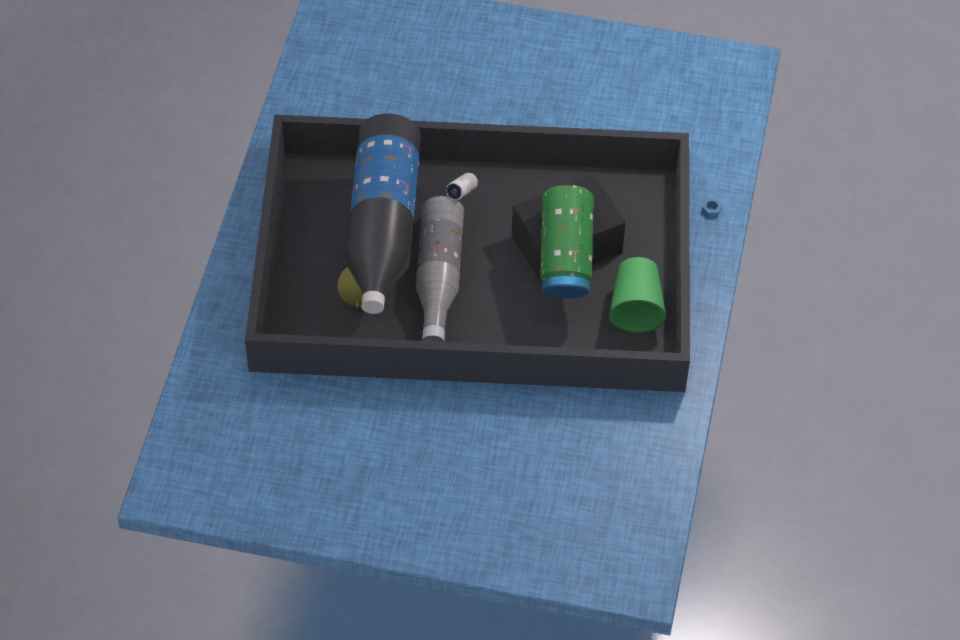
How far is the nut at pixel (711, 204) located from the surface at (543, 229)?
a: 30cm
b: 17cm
a: 30cm

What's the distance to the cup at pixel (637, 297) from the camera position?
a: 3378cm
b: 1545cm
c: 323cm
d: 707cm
c: 323cm

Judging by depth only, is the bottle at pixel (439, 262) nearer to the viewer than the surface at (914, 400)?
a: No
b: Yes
b: Yes

